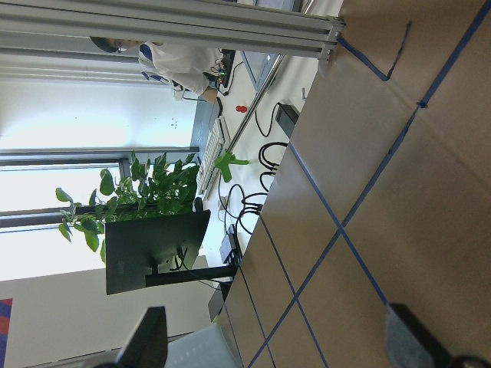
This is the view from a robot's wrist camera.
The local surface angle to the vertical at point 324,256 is 90°.
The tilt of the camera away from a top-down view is 68°.
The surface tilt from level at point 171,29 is 90°.
